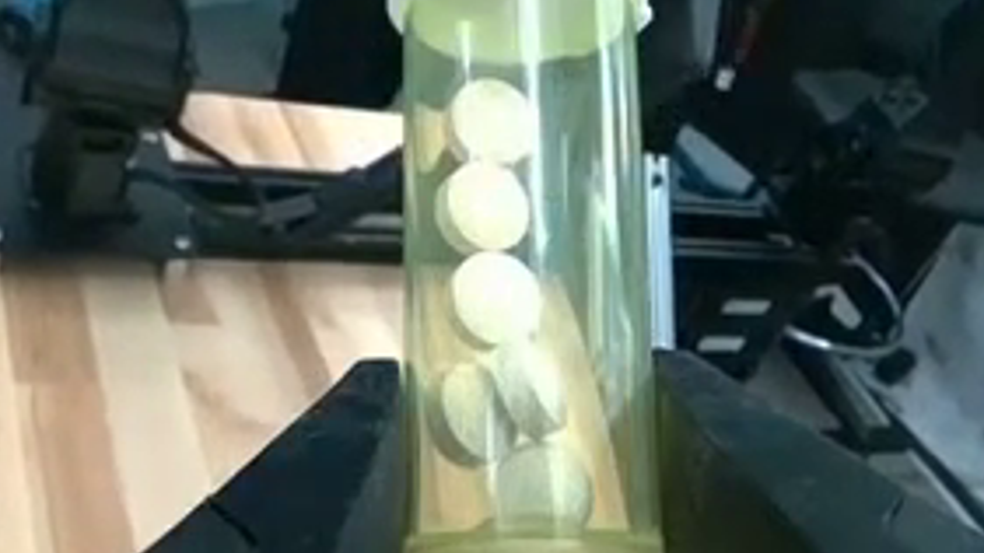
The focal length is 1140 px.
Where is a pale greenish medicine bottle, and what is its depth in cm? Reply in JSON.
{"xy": [527, 173], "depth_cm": 10.1}
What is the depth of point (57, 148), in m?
0.637
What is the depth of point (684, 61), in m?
0.125
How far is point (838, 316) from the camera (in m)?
2.486
